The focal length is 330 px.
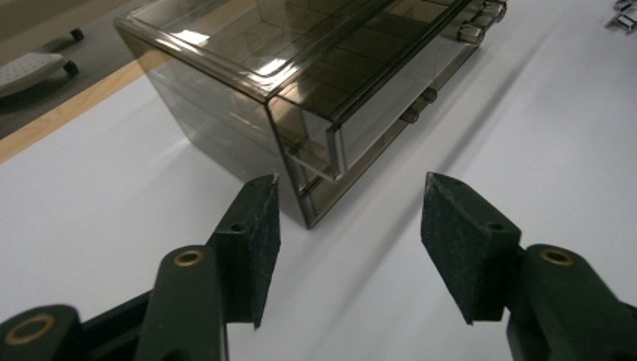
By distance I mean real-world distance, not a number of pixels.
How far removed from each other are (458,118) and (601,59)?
13.6cm

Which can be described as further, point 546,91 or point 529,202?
point 546,91

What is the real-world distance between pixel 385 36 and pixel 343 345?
157mm

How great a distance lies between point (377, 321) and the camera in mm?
169

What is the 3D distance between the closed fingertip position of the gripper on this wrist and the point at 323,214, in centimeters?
9.6

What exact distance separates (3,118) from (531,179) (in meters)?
1.91

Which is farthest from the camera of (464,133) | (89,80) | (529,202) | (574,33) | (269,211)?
(89,80)

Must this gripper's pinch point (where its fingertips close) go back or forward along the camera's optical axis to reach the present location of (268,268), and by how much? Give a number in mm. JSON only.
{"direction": "back", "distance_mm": 24}

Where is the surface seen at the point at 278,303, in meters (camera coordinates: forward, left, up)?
(0.181, 0.022, -0.068)

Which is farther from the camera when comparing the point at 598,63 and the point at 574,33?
the point at 574,33

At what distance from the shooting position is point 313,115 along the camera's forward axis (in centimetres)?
14.1

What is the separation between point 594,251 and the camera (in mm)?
176

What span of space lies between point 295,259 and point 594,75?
27.1cm

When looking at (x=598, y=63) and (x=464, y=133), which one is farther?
(x=598, y=63)

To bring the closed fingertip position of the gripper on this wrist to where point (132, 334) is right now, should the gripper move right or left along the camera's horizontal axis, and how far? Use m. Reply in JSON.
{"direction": "left", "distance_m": 0.046}

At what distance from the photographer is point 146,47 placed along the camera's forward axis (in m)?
0.17

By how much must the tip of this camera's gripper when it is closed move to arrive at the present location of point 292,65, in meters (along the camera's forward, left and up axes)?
(0.021, 0.021, 0.055)

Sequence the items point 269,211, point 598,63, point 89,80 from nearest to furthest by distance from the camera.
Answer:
1. point 269,211
2. point 598,63
3. point 89,80

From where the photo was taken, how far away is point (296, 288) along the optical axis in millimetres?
185

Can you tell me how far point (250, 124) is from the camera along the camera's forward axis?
5.85 inches

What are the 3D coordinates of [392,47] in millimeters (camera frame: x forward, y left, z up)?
(164, -37, 67)

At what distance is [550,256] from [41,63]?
190.4cm

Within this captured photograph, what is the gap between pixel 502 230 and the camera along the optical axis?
0.225 feet

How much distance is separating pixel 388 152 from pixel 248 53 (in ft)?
0.42

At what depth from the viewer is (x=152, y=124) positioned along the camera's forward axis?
0.28 metres

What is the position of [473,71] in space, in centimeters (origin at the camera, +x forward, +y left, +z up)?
(27.5, -13.1, 9.2)

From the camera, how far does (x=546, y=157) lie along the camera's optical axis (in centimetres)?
21.6
